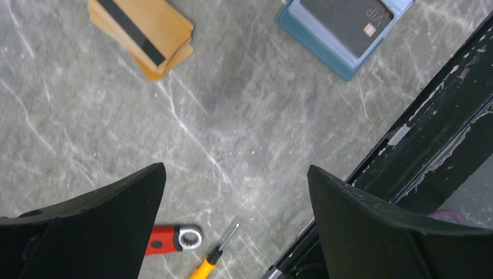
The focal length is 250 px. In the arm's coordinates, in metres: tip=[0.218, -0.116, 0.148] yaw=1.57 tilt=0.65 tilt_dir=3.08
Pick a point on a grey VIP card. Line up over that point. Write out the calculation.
Grey VIP card: pixel (356, 20)
Where the gripper would land: (235, 126)
Error right in the picture ≈ 0.122 m
Error up in the picture ≈ 0.112 m
Picture right, in the arm's axes = (cos(yaw), sin(yaw)) = (cos(1.57), sin(1.57)) = (0.001, 1.000)
Picture up, in the arm's axes = (-sin(yaw), cos(yaw)) = (-1.000, 0.001)
Move = error right · picture right + error up · picture up = 0.122 · (0.001, 1.000) + 0.112 · (-1.000, 0.001) = (-0.112, 0.122) m
New position = tip + move = (0.218, -0.116) + (-0.112, 0.122) = (0.106, 0.006) m
Distance to move = √((-0.112)² + 0.122²) = 0.166 m
Already lined up (within 0.02 m)? 0.166 ≥ 0.02, so no
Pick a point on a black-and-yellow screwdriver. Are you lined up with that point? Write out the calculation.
Black-and-yellow screwdriver: pixel (206, 265)
Where the gripper would land: (235, 126)
Error right in the picture ≈ -0.038 m
Error up in the picture ≈ -0.179 m
Picture right, in the arm's axes = (cos(yaw), sin(yaw)) = (cos(1.57), sin(1.57)) = (0.001, 1.000)
Picture up, in the arm's axes = (-sin(yaw), cos(yaw)) = (-1.000, 0.001)
Move = error right · picture right + error up · picture up = -0.038 · (0.001, 1.000) + (-0.179) · (-1.000, 0.001) = (0.179, -0.038) m
New position = tip + move = (0.218, -0.116) + (0.179, -0.038) = (0.397, -0.154) m
Distance to move = √(0.179² + (-0.038)²) = 0.183 m
Lined up (within 0.02 m)? 0.183 ≥ 0.02, so no
